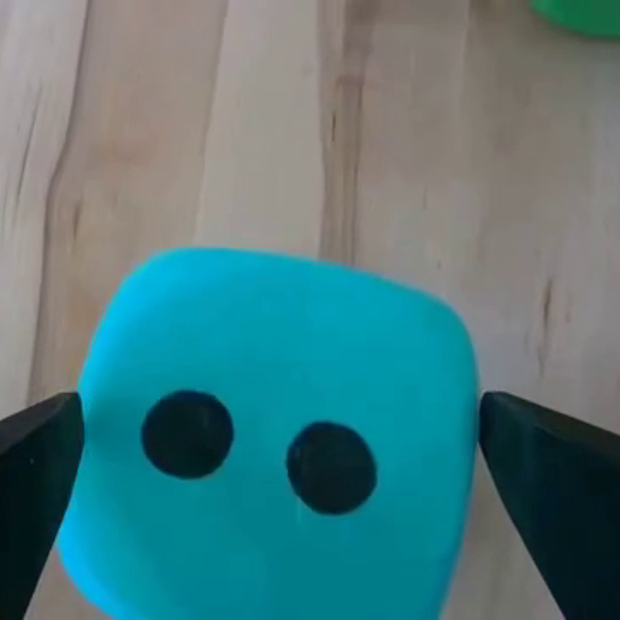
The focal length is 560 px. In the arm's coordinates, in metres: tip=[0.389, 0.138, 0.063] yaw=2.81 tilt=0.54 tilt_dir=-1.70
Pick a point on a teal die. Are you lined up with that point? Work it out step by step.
Teal die: pixel (281, 378)
Going straight down, the gripper lands at: (285, 412)
Gap right in the picture: about -0.001 m
Gap up in the picture: about 0.006 m
Picture right, in the arm's axes = (cos(yaw), sin(yaw)) = (cos(2.81), sin(2.81)) = (-0.946, 0.326)
Picture up, in the arm's axes = (-sin(yaw), cos(yaw)) = (-0.326, -0.946)
Move = gap right * picture right + gap up * picture up = -0.001 * (-0.946, 0.326) + 0.006 * (-0.326, -0.946) = (-0.001, -0.006) m
Target = tip + move = (0.389, 0.138) + (-0.001, -0.006) = (0.388, 0.132) m
Length of the move = sqrt((-0.001)^2 + (-0.006)^2) = 0.006 m
Lined up (within 0.02 m)? 0.006 < 0.02, so yes
